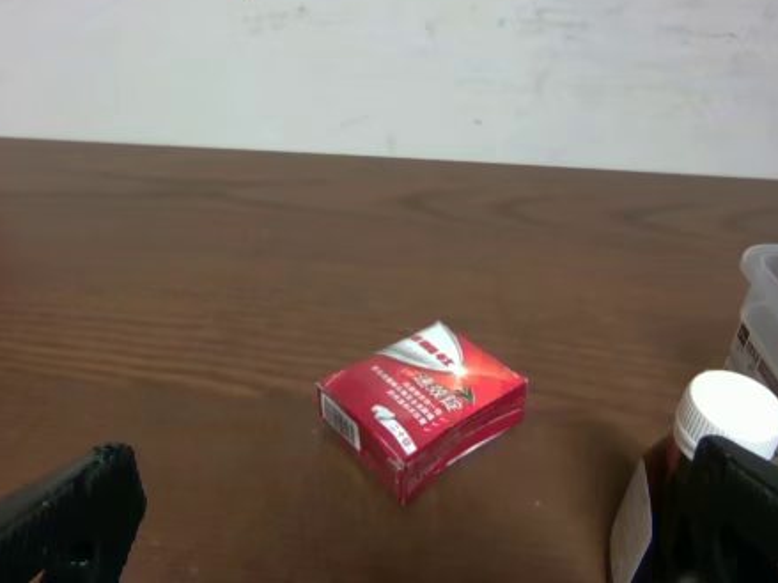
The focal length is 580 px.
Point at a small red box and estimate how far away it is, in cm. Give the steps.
Location: (419, 404)
Opposite edges: (353, 448), (487, 355)
Apparent size = √((487 − 353)² + (448 − 355)²) = 163 px
Real size ≈ 8.5 cm
Distance from the camera = focal length × real size ÷ apparent size = 580 × 8.5 ÷ 163 = 30.2 cm
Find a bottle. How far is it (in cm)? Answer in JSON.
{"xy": [729, 406], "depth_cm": 18.3}
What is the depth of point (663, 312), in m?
0.407
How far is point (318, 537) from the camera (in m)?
0.260
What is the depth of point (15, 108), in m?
0.656
